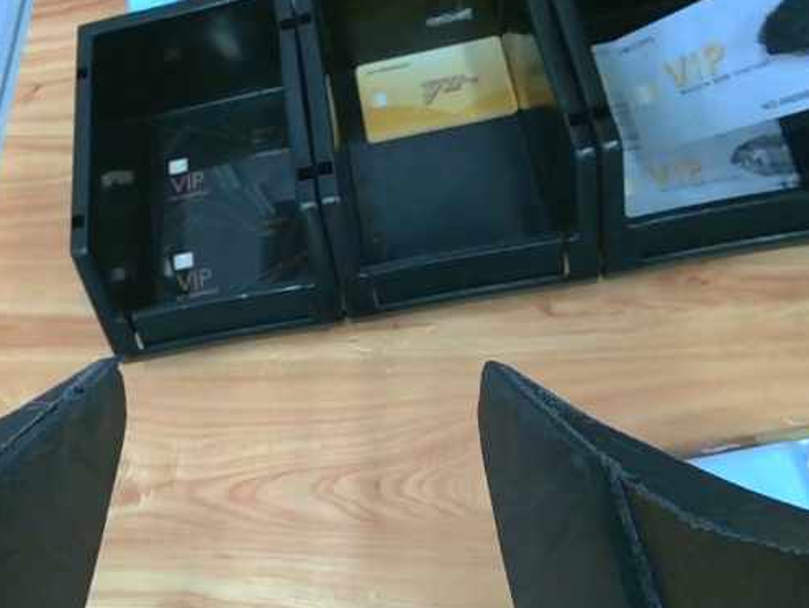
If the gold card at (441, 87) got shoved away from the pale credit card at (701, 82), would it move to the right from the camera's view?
no

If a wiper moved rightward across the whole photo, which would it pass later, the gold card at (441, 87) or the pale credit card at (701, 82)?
the pale credit card

